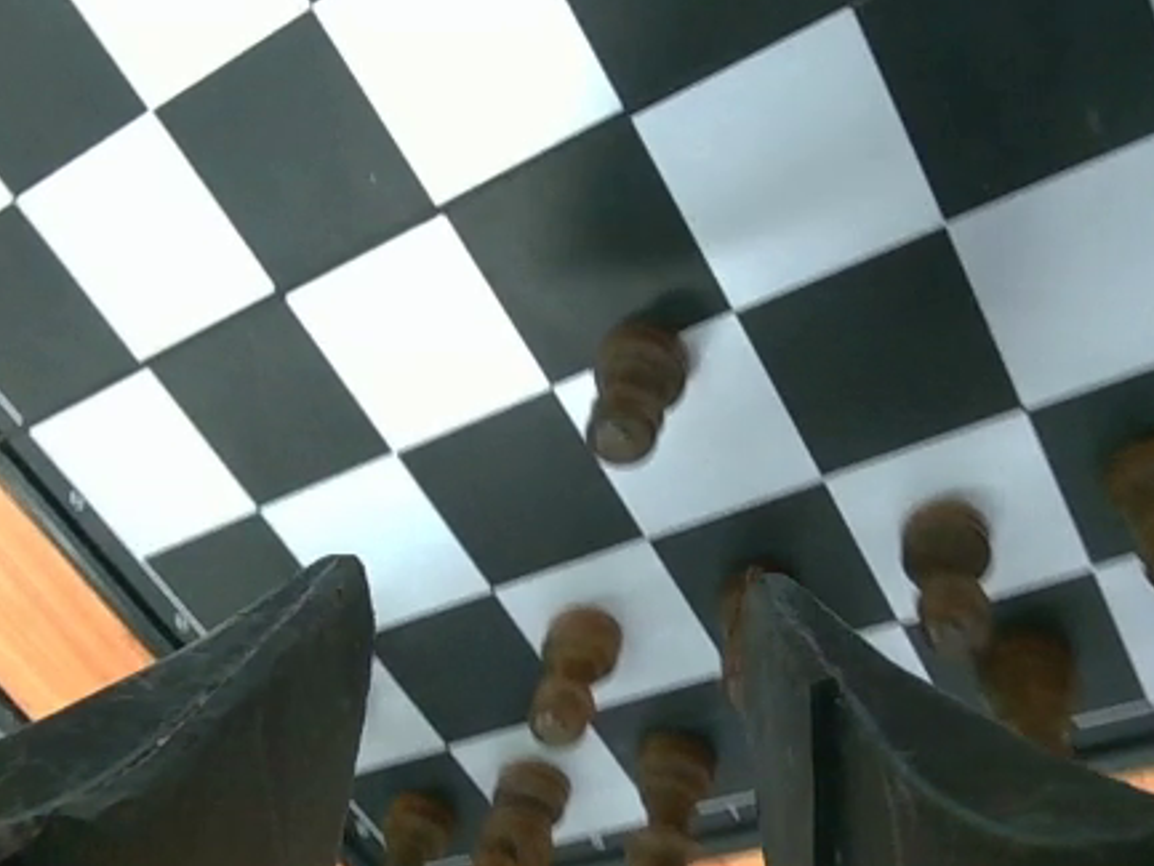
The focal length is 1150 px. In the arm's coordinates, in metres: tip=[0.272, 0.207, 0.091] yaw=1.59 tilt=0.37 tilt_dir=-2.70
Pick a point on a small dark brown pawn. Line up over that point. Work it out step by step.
Small dark brown pawn: pixel (643, 353)
Where the gripper would land: (600, 440)
Error right in the image ≈ 0.005 m
Error up in the image ≈ 0.010 m
Image right, in the arm's axes = (cos(yaw), sin(yaw)) = (cos(1.59), sin(1.59)) = (-0.019, 1.000)
Image up, in the arm's axes = (-sin(yaw), cos(yaw)) = (-1.000, -0.019)
Move = error right × image right + error up × image up = 0.005 × (-0.019, 1.000) + 0.010 × (-1.000, -0.019) = (-0.010, 0.005) m
New position = tip + move = (0.272, 0.207) + (-0.010, 0.005) = (0.262, 0.212) m
Distance to move = √((-0.010)² + 0.005²) = 0.011 m
Lined up before the move (within 0.02 m)? 0.011 < 0.02, so yes
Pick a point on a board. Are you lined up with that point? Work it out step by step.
Board: pixel (1067, 123)
Where the gripper would land: (600, 440)
Error right in the image ≈ 0.065 m
Error up in the image ≈ 0.048 m
Image right, in the arm's axes = (cos(yaw), sin(yaw)) = (cos(1.59), sin(1.59)) = (-0.019, 1.000)
Image up, in the arm's axes = (-sin(yaw), cos(yaw)) = (-1.000, -0.019)
Move = error right × image right + error up × image up = 0.065 × (-0.019, 1.000) + 0.048 × (-1.000, -0.019) = (-0.049, 0.064) m
New position = tip + move = (0.272, 0.207) + (-0.049, 0.064) = (0.223, 0.271) m
Distance to move = √((-0.049)² + 0.064²) = 0.081 m
Lined up (within 0.02 m)? 0.081 ≥ 0.02, so no
